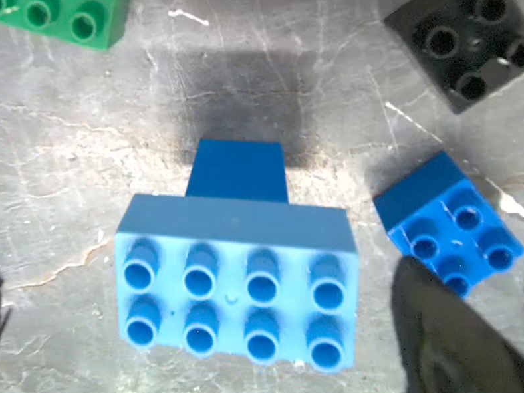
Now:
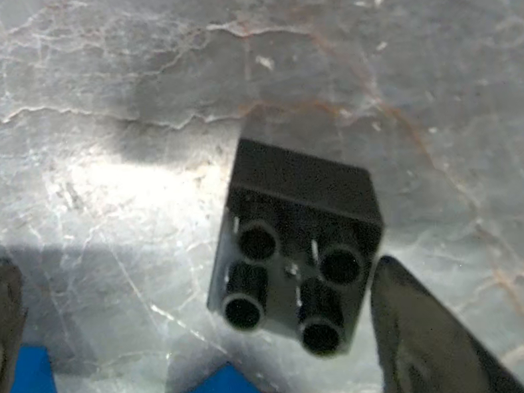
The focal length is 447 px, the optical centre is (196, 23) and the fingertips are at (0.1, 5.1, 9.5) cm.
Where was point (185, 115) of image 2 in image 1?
out of view
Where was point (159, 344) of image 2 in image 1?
[385, 136]
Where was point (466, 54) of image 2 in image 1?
out of view
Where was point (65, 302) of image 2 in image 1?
[309, 102]
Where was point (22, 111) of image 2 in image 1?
out of view
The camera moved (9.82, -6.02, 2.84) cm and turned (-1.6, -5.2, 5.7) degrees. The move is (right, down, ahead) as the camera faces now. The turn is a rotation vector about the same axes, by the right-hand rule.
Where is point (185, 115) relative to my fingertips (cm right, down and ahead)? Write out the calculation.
Match in image 1: out of view, so can't triangulate
Estimated depth ≈ 11.2 cm
Right of the camera ≈ -0.3 cm
Down from the camera ≈ 2.1 cm
From the fingertips = (right, down, depth) − fingertips = (-0.3, 2.1, 11.2) − (0.1, 5.1, 9.5) = (-0.4, -3.0, 1.7) cm
Between the fingers? no
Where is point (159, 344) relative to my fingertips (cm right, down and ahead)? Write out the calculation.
Match in image 1: (385, 136)
Lens distortion: small
With the camera's turn undone = (385, 136) rotated by (1.6, 5.2, -5.7) degrees = (444, 106)
Shift in x = 444 − 159 = 285 px
Pixels from centre = 444 − 196 = 248 px
Depth = (focal length × move right − pixels from centre × move ahead) / shift = (447 × 9.82 − 248 × 2.84) / 285 = (4389.54 − 704.32) / 285 = 3685.22 / 285 = 12.9 cm
Right of the camera ≈ -1.1 cm
Down from the camera ≈ 8.6 cm
From the fingertips = (right, down, depth) − fingertips = (-1.1, 8.6, 12.9) − (0.1, 5.1, 9.5) = (-1.2, 3.5, 3.4) cm
Between the fingers? no
